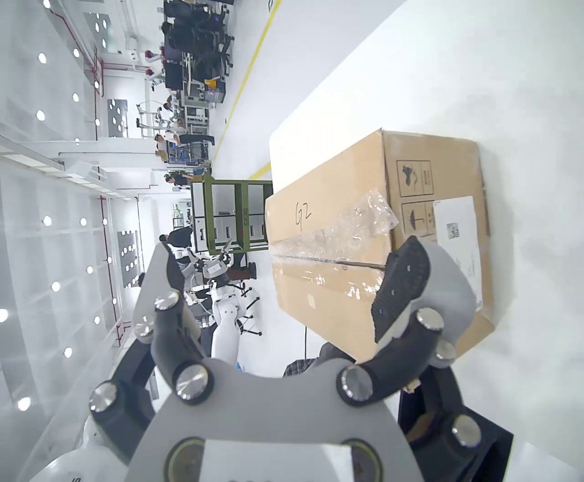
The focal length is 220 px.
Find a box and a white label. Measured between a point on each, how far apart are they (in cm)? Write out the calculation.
Box: pixel (335, 213), depth ≈ 25.8 cm
White label: pixel (455, 216), depth ≈ 22.0 cm
Offset across the image ≈ 12.0 cm
Depth offset = 25.8 − 22.0 = 3.8 cm
Distance = √(offset across the image² + depth offset²) = √(12.0² + 3.8²) = 12.6 cm
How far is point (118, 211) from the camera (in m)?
6.043
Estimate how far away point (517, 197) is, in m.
0.216
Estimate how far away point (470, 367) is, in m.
0.279
